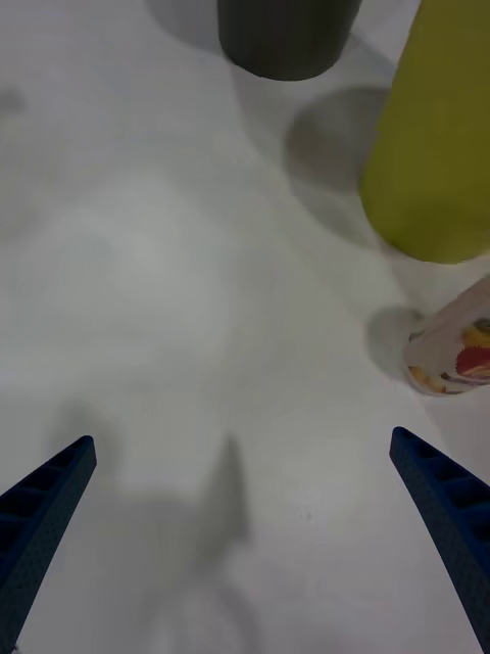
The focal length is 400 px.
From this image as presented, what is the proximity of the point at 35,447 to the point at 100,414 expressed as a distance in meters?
0.052

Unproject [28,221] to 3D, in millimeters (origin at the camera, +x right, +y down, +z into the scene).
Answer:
(-197, -101, 368)

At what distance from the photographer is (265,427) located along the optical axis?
1.061 ft

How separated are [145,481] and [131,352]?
0.103 meters

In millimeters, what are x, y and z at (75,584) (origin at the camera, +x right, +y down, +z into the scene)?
(-113, 174, 271)

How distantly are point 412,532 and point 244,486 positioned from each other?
135 mm

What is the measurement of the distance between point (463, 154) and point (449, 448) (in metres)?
0.228

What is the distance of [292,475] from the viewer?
311 mm

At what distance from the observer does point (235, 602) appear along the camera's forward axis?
27.6 cm

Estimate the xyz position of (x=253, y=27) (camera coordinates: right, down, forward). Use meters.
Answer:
(0.014, -0.318, 0.416)

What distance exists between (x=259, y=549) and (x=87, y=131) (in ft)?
1.399

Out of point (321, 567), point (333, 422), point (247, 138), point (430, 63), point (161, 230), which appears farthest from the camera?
point (247, 138)

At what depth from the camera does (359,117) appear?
45.3 cm

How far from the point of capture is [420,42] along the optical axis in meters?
0.259

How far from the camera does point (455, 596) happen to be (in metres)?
0.294

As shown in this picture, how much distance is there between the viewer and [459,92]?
0.806 ft

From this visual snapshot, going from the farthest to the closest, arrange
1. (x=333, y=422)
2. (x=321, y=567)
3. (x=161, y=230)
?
(x=161, y=230) > (x=333, y=422) > (x=321, y=567)

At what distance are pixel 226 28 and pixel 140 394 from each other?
414mm

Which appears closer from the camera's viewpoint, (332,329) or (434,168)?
(434,168)

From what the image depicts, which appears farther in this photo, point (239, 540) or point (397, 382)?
point (397, 382)

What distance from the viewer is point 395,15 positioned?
20.31 inches

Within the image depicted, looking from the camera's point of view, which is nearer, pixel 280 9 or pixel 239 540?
pixel 239 540

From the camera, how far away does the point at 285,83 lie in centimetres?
46.4
